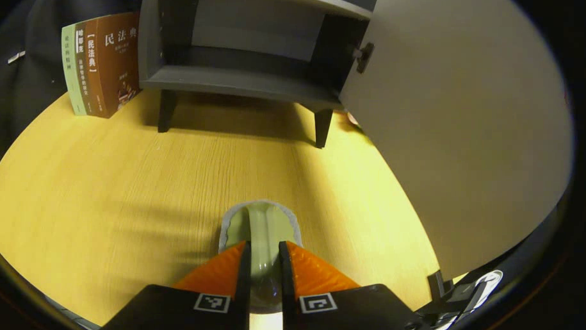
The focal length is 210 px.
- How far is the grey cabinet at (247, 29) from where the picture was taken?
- 16.9 inches
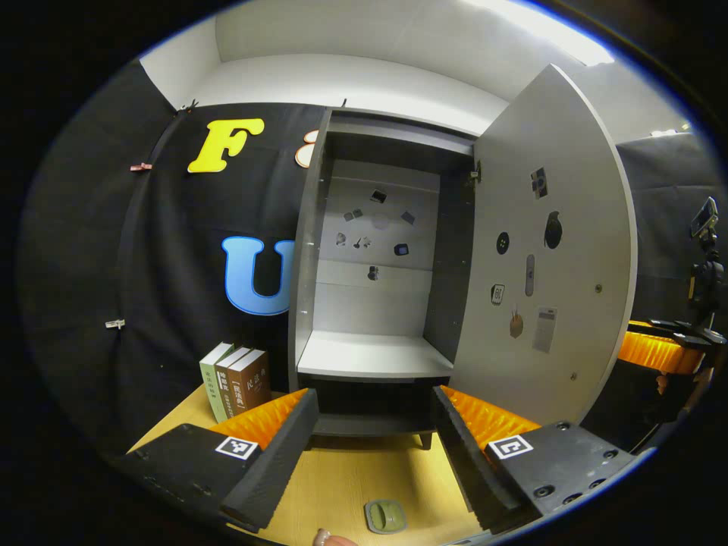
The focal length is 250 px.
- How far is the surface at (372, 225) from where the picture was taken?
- 30.5 inches
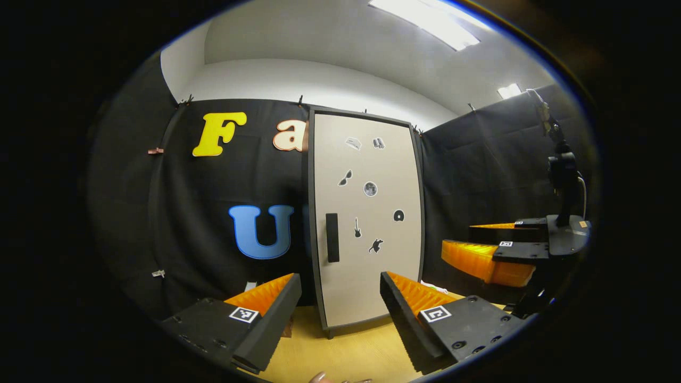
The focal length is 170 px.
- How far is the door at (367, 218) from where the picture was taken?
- 19.3 inches
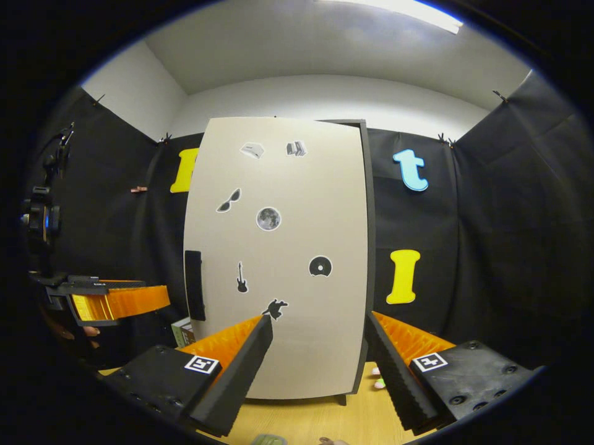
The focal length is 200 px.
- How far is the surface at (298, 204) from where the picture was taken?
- 14.1 inches
